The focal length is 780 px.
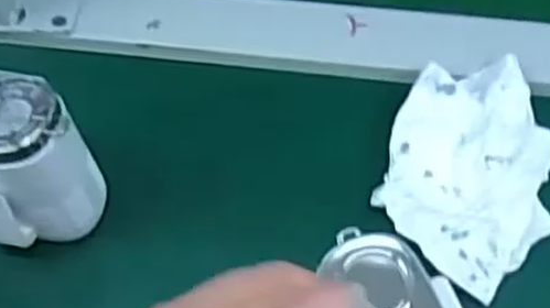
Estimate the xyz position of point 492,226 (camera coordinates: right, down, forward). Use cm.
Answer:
(9.7, 3.2, 34.6)

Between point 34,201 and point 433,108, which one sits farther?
point 433,108

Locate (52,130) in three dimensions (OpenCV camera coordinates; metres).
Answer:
(-0.084, -0.009, 0.304)

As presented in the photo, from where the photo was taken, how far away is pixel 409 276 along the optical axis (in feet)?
0.864

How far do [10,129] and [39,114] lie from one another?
0.012 metres

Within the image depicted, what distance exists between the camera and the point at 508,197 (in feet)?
1.144

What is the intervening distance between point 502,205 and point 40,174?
197mm

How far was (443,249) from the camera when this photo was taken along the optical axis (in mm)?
340

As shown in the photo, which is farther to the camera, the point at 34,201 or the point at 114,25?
the point at 114,25

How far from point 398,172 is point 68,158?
0.466 ft

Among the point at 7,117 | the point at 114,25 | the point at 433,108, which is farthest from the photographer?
the point at 114,25

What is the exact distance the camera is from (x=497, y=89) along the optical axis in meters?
0.375

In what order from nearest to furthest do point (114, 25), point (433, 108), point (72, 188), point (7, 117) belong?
point (7, 117), point (72, 188), point (433, 108), point (114, 25)

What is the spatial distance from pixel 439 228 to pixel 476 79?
90 mm

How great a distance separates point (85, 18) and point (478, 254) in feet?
0.783

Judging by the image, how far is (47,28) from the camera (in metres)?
0.419

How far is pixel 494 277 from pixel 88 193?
0.589 feet

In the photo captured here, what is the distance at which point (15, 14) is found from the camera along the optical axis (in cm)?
42.4

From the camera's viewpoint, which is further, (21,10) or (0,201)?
(21,10)

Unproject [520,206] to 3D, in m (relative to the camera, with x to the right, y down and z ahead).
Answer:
(0.111, 0.024, 0.349)

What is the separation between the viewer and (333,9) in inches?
16.59

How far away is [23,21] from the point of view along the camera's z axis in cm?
42.6

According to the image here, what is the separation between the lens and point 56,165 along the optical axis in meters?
0.320
